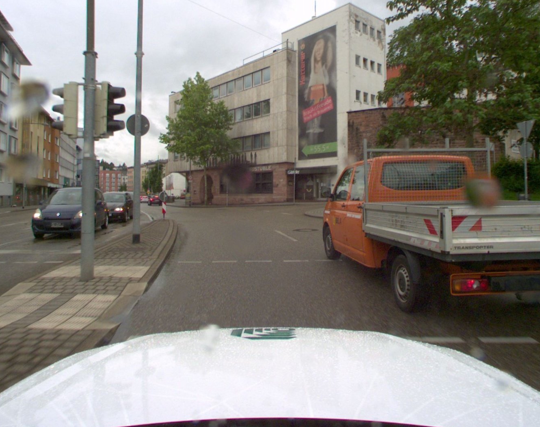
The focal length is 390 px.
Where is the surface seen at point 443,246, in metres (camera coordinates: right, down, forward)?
(1.56, 0.28, 3.65)

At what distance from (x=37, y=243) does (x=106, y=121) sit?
3186 mm

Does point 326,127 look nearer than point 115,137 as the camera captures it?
No

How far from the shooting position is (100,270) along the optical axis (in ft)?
23.0

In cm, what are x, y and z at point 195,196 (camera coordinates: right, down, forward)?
(-955, -225, 5040)

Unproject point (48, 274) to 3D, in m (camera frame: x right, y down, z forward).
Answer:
(-3.98, 1.07, 7.05)

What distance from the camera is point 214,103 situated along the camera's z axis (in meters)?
46.2

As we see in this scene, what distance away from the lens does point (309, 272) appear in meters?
7.06

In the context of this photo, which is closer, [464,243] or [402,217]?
[464,243]

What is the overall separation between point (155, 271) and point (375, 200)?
4.01 metres

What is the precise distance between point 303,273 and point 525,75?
19.1 m

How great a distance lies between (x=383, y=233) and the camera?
498 centimetres

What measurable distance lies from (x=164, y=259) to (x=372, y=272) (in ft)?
14.7

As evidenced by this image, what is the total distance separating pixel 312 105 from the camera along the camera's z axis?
36427 millimetres

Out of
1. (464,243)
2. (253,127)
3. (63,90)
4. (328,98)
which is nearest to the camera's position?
(464,243)

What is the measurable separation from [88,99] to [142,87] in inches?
171

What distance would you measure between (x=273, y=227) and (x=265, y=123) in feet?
86.2

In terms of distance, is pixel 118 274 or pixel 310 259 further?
pixel 310 259

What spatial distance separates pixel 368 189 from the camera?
6.50 metres

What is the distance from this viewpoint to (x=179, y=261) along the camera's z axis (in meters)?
8.46

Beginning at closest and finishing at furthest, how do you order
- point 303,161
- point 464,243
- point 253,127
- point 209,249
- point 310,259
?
point 464,243 < point 310,259 < point 209,249 < point 303,161 < point 253,127

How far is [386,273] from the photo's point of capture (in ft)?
18.2

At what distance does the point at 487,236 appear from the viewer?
128 inches
